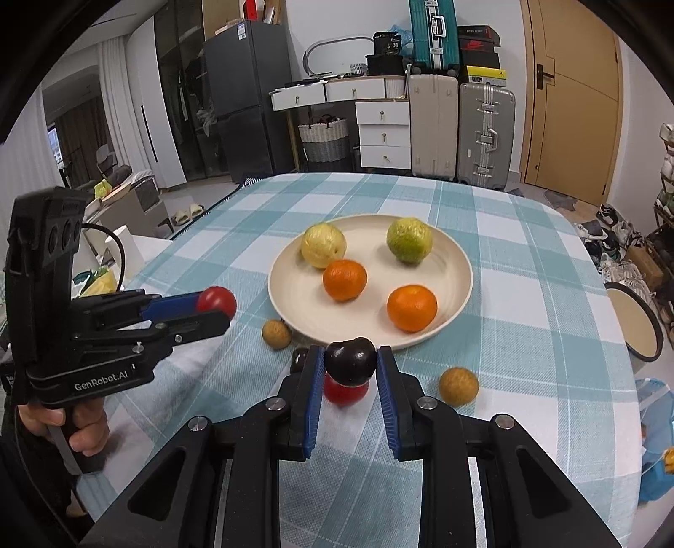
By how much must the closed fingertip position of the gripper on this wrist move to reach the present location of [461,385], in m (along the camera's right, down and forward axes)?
(0.072, 0.025, 0.020)

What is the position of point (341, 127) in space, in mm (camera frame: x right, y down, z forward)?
(-68, -1353, 1827)

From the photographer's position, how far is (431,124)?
1.514 metres

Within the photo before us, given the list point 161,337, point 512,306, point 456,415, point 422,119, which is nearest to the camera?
point 456,415

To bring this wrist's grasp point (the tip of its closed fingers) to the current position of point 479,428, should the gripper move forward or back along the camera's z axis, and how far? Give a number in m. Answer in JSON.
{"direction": "back", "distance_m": 0.062}

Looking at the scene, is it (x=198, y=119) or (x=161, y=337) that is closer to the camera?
(x=161, y=337)

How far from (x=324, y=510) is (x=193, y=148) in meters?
3.940

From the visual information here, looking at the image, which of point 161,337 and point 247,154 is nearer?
point 161,337

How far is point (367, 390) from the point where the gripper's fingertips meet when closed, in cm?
5.3

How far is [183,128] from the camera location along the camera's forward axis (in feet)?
8.145

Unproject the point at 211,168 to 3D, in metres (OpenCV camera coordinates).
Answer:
(-1.830, -1.635, 2.801)

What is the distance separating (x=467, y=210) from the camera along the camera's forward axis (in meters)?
0.379

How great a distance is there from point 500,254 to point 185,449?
0.348 meters

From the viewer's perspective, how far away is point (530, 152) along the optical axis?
186.0 cm

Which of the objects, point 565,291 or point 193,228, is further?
point 193,228

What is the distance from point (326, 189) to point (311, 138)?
1.805 meters

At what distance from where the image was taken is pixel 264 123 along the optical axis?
197.4 centimetres

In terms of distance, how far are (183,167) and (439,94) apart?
3497mm

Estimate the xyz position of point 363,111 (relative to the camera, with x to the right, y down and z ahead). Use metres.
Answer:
(0.107, -1.363, 1.620)

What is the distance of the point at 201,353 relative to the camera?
0.708 ft

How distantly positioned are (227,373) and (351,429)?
0.381 feet

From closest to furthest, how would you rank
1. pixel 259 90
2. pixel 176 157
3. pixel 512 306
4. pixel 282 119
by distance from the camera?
pixel 512 306 → pixel 259 90 → pixel 282 119 → pixel 176 157

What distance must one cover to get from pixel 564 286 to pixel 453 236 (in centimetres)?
16.5

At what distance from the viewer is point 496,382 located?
17.0 cm

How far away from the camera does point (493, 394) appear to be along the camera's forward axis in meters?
0.164

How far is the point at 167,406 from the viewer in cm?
17.2

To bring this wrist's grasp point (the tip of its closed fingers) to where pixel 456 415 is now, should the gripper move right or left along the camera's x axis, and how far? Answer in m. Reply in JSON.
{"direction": "right", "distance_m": 0.033}
